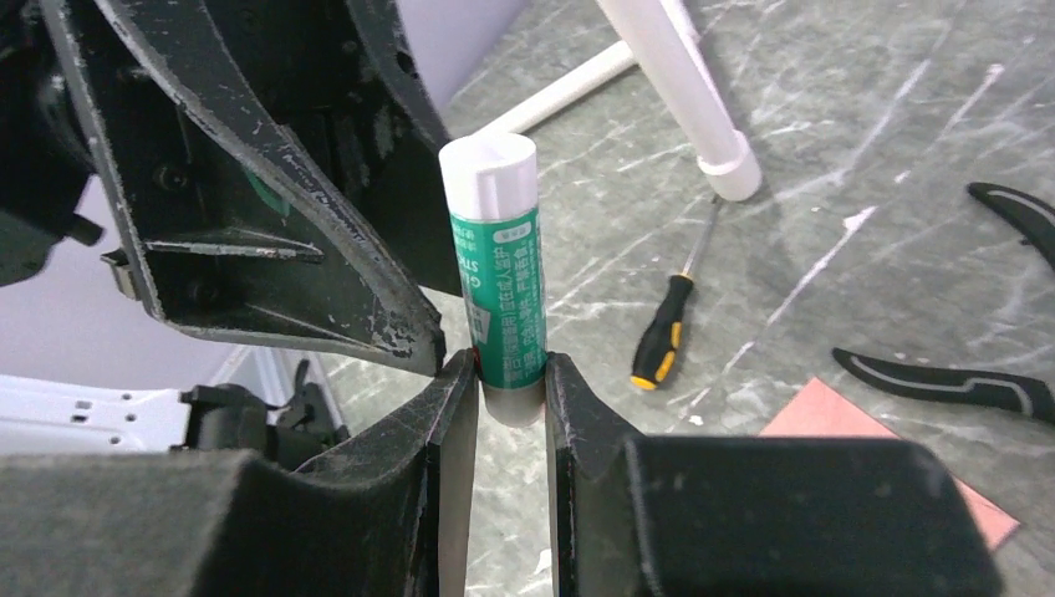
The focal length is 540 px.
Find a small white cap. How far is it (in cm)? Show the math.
Pixel: (489, 167)
Endpoints: (443, 176), (536, 176)
Size in the image = 536 - 443 = 93 px
Actual size ≈ 1.9 cm
Depth = focal length × actual size / size in the image = 540 × 1.9 / 93 = 11.0 cm
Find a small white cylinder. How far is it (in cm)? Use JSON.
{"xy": [723, 162], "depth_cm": 35.6}
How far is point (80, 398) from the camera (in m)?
0.39
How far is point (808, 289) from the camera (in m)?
0.34
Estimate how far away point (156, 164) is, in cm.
12.8
